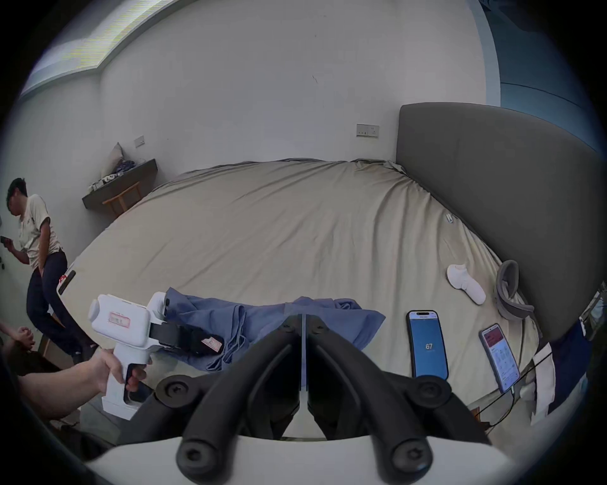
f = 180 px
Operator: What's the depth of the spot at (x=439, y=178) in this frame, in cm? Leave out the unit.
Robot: 69.3
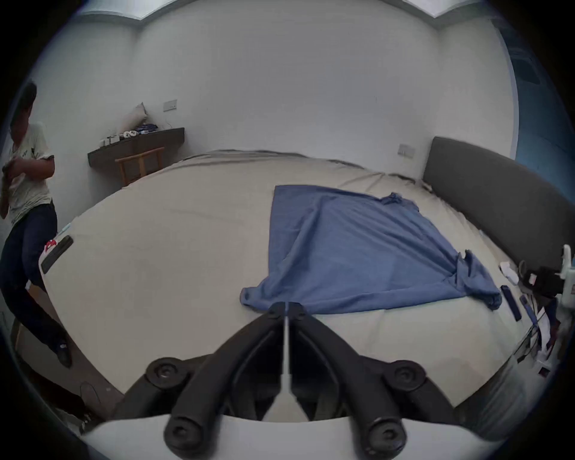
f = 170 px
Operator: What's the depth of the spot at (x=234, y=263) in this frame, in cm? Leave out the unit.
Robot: 28.7
